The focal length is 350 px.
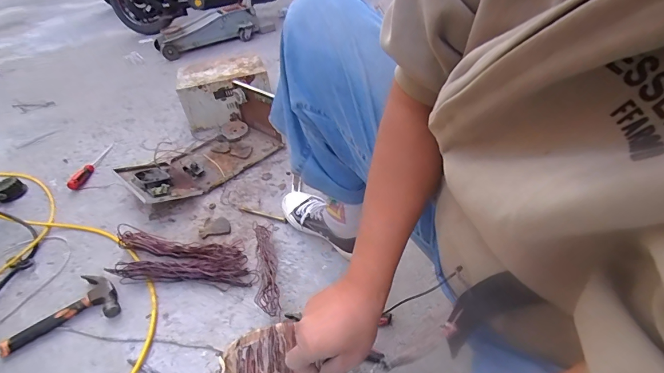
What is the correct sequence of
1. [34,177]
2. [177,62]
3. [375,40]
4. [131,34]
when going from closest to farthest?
[375,40] < [34,177] < [177,62] < [131,34]

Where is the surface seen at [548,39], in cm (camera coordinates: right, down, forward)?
(9.9, -6.7, 16.1)

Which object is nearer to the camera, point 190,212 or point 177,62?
point 190,212

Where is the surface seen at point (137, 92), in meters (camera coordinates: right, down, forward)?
(-0.818, -0.393, 1.478)

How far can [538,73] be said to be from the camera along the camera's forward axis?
17.3cm

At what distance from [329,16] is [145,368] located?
0.64 metres

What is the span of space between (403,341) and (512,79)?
1.751 feet

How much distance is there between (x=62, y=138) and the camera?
1245mm

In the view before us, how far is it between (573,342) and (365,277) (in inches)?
7.58

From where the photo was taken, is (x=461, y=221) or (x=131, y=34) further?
(x=131, y=34)

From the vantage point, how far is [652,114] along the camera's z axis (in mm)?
160

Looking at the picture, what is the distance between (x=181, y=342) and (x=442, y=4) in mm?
663

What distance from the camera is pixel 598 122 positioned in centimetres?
18.2

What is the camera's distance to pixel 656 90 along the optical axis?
159mm

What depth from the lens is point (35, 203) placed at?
0.99 metres

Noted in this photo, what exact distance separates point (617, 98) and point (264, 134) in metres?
1.09

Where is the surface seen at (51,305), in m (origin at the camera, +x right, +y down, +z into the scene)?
(-0.566, 0.241, 0.712)

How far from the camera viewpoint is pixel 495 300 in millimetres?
276

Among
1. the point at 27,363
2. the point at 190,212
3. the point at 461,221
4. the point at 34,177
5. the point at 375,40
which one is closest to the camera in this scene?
the point at 461,221

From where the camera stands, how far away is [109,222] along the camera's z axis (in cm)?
88.0

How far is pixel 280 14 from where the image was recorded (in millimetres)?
2185

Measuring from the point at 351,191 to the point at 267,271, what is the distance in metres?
0.22

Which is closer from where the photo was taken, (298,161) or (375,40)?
(375,40)
